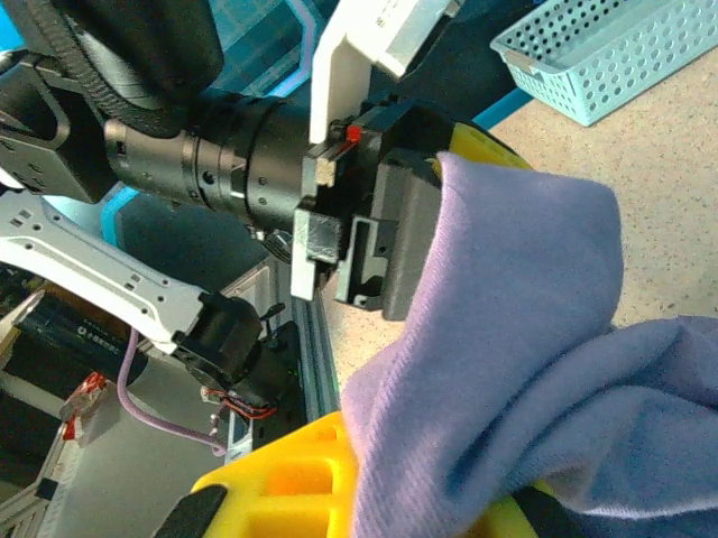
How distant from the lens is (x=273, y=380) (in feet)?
1.61

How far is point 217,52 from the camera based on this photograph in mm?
171

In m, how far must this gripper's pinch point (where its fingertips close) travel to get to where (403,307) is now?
0.07

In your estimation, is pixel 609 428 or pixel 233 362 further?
pixel 233 362

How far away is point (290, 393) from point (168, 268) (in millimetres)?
400

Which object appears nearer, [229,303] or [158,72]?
[158,72]

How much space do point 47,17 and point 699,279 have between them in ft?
1.36

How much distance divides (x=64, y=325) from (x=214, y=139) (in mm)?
671

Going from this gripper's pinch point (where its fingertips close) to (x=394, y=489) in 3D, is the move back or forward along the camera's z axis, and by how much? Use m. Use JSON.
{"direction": "back", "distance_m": 0.031}

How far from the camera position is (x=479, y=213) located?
87mm

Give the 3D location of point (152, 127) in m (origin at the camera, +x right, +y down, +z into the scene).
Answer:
(-0.084, -0.059, 0.175)

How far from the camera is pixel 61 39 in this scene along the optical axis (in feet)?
0.48

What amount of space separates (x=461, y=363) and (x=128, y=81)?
0.501 ft

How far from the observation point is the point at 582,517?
82 millimetres

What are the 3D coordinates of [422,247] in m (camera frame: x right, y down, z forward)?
(0.021, -0.009, 0.147)

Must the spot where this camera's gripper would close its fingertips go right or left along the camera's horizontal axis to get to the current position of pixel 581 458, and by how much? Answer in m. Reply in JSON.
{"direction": "right", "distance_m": 0.034}

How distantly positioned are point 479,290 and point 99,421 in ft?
2.85

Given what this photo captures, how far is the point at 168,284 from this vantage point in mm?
433

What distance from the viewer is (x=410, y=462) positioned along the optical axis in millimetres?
61

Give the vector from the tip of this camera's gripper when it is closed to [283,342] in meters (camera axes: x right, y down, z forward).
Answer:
(-0.104, 0.057, 0.490)

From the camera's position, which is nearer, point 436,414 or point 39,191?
point 436,414

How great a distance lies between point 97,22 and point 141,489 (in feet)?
1.96

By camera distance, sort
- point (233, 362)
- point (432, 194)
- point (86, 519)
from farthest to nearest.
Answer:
point (86, 519) > point (233, 362) > point (432, 194)

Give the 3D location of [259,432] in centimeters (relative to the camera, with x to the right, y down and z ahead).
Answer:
(-11.4, 17.9, 49.5)

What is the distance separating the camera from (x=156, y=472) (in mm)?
572

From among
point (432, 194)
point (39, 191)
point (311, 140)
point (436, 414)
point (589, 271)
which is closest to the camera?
point (436, 414)

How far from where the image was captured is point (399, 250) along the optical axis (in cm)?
15.1
